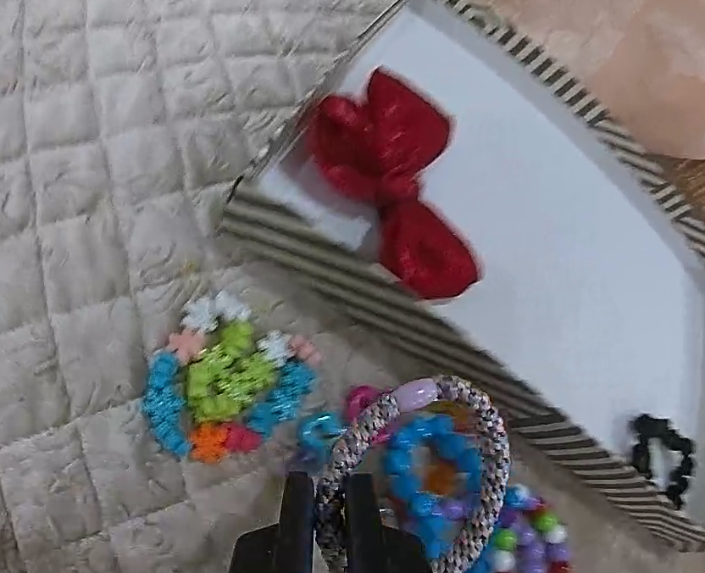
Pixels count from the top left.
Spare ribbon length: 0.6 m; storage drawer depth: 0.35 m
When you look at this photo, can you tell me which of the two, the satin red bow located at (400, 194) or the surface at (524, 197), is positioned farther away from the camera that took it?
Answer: surface at (524, 197)
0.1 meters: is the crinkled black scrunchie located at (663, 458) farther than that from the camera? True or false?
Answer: True
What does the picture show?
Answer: A black gripper holds a speckled hair tie over a quilted cream cloth, near colorful beaded bands and a box with a red bow and a black scrunchie inside.
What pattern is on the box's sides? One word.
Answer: Stripes
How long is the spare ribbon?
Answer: 0.6 m
